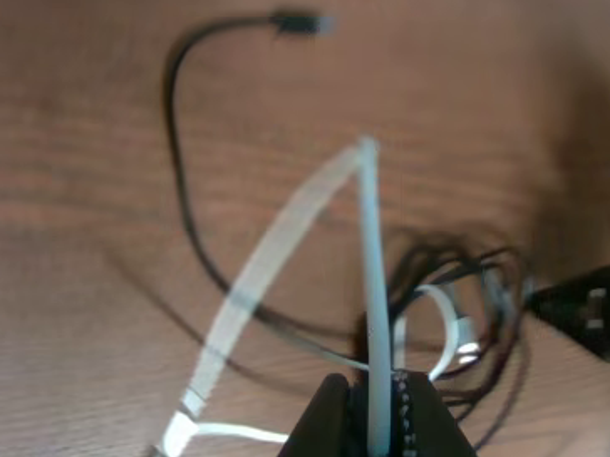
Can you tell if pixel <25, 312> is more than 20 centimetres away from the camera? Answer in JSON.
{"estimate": true}
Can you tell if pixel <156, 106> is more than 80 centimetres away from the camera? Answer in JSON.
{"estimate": false}
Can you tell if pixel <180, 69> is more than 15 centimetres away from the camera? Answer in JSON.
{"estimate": true}
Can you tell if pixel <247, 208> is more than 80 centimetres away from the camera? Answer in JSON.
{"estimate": false}
